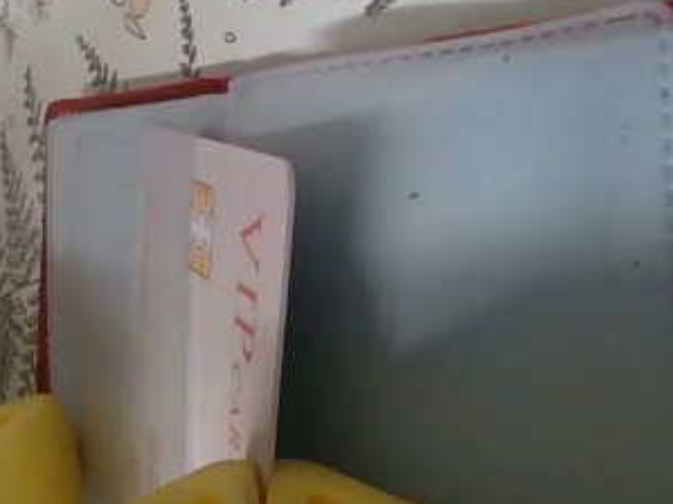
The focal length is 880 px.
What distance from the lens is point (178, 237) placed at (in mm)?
125

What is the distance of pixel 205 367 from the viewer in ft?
0.378

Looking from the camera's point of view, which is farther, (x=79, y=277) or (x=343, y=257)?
(x=79, y=277)

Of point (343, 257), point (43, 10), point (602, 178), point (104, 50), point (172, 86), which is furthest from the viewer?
point (43, 10)

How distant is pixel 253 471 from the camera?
9.1cm

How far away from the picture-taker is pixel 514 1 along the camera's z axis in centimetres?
9.3

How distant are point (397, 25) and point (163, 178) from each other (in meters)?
0.045

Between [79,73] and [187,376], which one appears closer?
[187,376]

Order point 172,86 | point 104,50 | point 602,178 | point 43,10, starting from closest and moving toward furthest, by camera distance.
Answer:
point 602,178 < point 172,86 < point 104,50 < point 43,10

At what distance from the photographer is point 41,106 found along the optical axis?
0.634 ft

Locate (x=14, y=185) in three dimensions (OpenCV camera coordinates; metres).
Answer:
(-0.077, -0.016, 0.204)

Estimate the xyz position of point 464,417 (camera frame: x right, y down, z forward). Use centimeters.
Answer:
(1.3, 1.7, 9.5)

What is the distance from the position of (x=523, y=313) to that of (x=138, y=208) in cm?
7.3

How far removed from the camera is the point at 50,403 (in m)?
0.144

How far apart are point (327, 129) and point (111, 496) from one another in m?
0.076

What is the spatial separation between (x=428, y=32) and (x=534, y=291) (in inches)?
1.31

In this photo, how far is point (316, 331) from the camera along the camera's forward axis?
113 millimetres

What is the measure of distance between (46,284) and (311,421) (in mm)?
84

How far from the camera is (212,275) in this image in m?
0.114

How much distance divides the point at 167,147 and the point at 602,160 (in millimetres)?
70

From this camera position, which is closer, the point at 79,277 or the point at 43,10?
the point at 79,277

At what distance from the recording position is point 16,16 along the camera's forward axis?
207 millimetres

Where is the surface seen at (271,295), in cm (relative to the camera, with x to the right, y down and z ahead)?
(-0.7, 0.5, 9.7)
